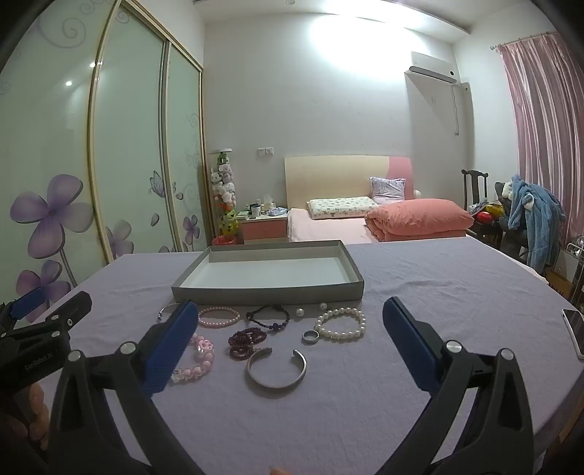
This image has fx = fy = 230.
What's the camera depth reading for the spot at pixel (377, 190)? Report lengths in centimeters. 225.5 cm
distance from camera to the spot at pixel (193, 160)? Report lengths in centimeters. 200.1 cm
Depth of the spot at pixel (322, 415) from the viewer? Report lengths in centimeters. 16.1 cm
Find the distance between the spot at pixel (269, 79) and the camera. Report lengths in centimeters. 204.5 cm
How far back from the lens is the spot at pixel (346, 370)? Report lengths in centimeters. 21.4 cm
